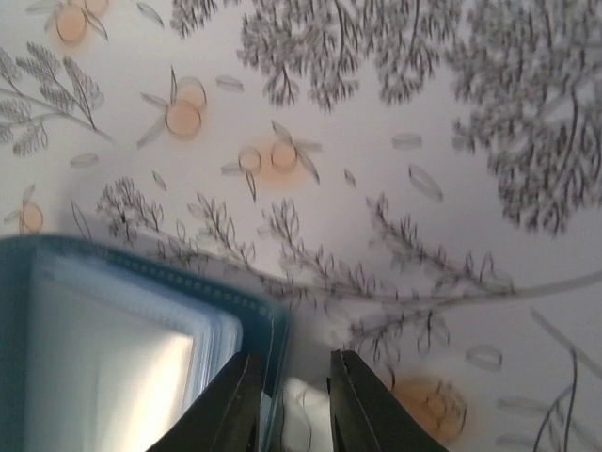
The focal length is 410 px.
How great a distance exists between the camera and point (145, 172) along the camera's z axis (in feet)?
0.36

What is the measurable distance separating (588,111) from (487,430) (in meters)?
0.07

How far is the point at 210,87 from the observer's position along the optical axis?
0.10 metres

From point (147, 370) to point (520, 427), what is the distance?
0.292ft

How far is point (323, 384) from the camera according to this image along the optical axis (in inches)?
3.88

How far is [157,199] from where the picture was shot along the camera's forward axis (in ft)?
0.36

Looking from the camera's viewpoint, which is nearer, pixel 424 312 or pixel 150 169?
pixel 424 312

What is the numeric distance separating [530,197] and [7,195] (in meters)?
0.15

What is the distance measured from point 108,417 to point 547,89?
13.4 centimetres

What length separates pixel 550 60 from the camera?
76mm

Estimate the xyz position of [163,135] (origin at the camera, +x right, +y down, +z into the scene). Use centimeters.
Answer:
(-3.7, -2.4, 10.7)

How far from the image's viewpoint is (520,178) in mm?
80

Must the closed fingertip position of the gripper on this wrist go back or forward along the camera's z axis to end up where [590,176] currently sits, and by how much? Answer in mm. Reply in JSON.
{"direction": "back", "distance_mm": 19}

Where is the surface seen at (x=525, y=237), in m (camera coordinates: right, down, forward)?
(0.044, 0.002, 0.080)

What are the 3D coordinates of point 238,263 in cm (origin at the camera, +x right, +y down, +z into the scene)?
(-1.6, 1.0, 10.3)

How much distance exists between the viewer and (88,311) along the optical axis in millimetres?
107

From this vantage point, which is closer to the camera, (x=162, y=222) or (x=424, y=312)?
(x=424, y=312)

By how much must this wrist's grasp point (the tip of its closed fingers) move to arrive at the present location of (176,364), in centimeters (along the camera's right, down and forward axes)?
(-3.1, 0.0, 0.6)

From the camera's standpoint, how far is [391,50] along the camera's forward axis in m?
0.09

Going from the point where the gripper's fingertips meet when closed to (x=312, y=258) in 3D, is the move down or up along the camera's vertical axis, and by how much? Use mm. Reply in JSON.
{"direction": "up", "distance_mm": 27}

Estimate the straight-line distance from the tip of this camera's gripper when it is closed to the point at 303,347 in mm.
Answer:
6

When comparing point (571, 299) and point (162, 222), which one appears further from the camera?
point (162, 222)

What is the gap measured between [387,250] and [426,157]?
0.071 ft

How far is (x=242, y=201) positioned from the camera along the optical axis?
101mm

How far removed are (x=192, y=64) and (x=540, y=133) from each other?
8.1 cm
